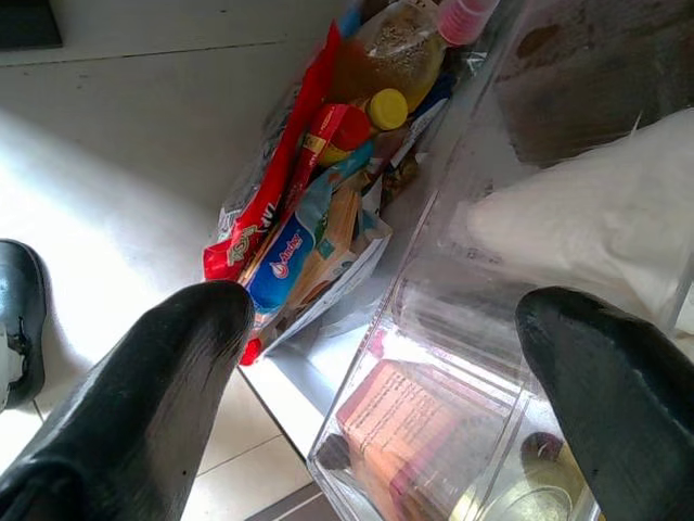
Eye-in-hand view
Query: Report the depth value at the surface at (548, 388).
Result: 9.2 cm.
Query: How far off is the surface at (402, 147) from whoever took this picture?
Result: 45.0 cm.
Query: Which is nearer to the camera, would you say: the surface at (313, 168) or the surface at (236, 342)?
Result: The surface at (236, 342).
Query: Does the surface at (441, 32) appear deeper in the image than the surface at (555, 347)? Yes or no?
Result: Yes.
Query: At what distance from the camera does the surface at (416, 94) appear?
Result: 41.6 cm.
